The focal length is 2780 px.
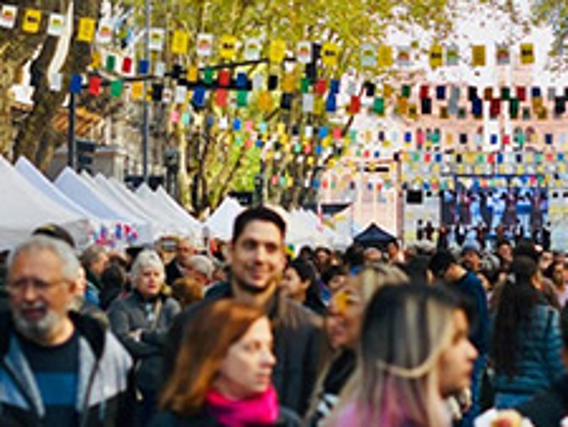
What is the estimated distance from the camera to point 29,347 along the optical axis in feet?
26.3

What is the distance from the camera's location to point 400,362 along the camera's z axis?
5.57 m

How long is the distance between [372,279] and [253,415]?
1554mm

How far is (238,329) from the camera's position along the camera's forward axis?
6.45 m

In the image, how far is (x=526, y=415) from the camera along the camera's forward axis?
21.0ft

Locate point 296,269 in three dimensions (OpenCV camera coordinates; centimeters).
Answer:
(8, 35, 1770)

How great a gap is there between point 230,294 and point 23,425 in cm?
189

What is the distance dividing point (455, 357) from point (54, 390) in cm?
256

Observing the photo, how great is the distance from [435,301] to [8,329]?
2.64 m

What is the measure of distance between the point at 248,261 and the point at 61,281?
45.2 inches

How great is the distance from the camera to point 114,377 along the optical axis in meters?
8.10

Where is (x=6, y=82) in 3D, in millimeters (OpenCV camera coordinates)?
(-3338, -1580, 33853)

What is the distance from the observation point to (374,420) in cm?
556

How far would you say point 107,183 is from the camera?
3800cm

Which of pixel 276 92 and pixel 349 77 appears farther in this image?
pixel 349 77

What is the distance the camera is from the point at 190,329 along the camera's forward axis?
6.52 metres

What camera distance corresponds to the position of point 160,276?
16.8m

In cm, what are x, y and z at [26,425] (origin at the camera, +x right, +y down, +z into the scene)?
(-71, 59, 776)

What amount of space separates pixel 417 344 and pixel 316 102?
53.1 meters
